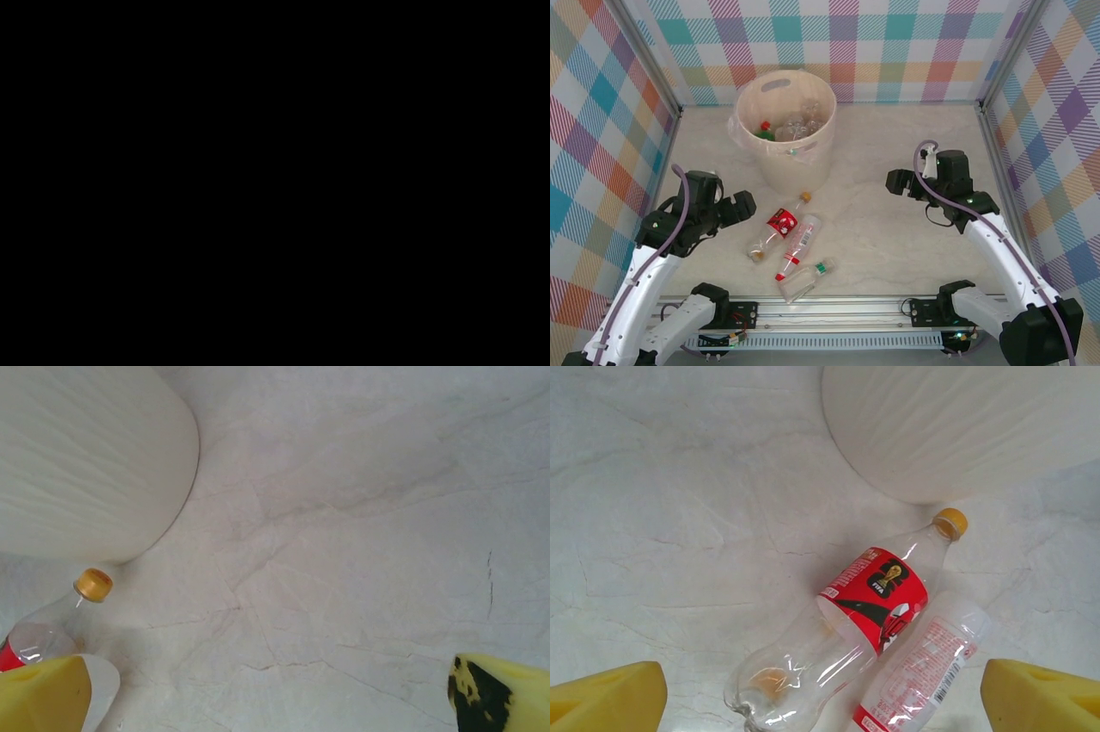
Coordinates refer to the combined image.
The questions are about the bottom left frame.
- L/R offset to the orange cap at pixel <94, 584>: Left by 15.9 centimetres.
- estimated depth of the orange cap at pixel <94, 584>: 34.6 centimetres.
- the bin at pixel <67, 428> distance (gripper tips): 25.1 centimetres.
